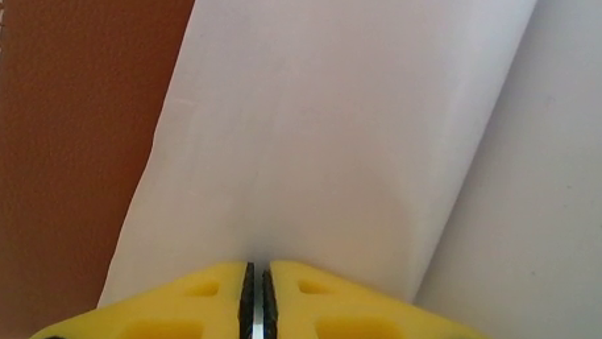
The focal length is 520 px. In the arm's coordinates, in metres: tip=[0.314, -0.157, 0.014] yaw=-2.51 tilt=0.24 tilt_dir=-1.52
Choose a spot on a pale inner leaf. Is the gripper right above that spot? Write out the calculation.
Pale inner leaf: at (351, 67)
Spot straight below the gripper: (258, 285)
Gap right in the image ≈ 0.016 m
Gap up in the image ≈ 0.039 m
Image right, in the arm's axes = (cos(yaw), sin(yaw)) = (cos(-2.51), sin(-2.51)) = (-0.807, -0.590)
Image up, in the arm's axes = (-sin(yaw), cos(yaw)) = (0.590, -0.807)
Move = gap right * image right + gap up * image up = 0.016 * (-0.807, -0.590) + 0.039 * (0.590, -0.807) = (0.010, -0.041) m
Target = tip + move = (0.314, -0.157) + (0.010, -0.041) = (0.324, -0.198) m
Length of the move = sqrt(0.010^2 + (-0.041)^2) = 0.042 m
Lined up (within 0.02 m)? 0.042 >= 0.02, so no
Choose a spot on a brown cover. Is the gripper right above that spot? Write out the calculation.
Brown cover: at (88, 79)
Spot straight below the gripper: (258, 285)
Gap right in the image ≈ -0.027 m
Gap up in the image ≈ 0.038 m
Image right, in the arm's axes = (cos(yaw), sin(yaw)) = (cos(-2.51), sin(-2.51)) = (-0.807, -0.590)
Image up, in the arm's axes = (-sin(yaw), cos(yaw)) = (0.590, -0.807)
Move = gap right * image right + gap up * image up = -0.027 * (-0.807, -0.590) + 0.038 * (0.590, -0.807) = (0.044, -0.015) m
Target = tip + move = (0.314, -0.157) + (0.044, -0.015) = (0.358, -0.172) m
Length of the move = sqrt(0.044^2 + (-0.015)^2) = 0.046 m
Lined up (within 0.02 m)? 0.046 >= 0.02, so no
